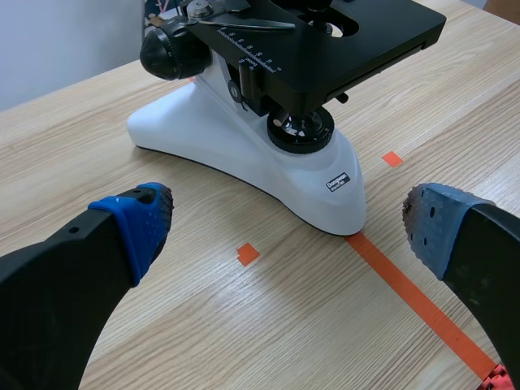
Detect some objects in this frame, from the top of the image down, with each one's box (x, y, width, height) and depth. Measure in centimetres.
orange tape: [382, 151, 21, 16]; 38.8 cm
orange tape: [345, 233, 151, 147]; 26.2 cm
orange tape: [237, 243, 22, 23]; 32.1 cm

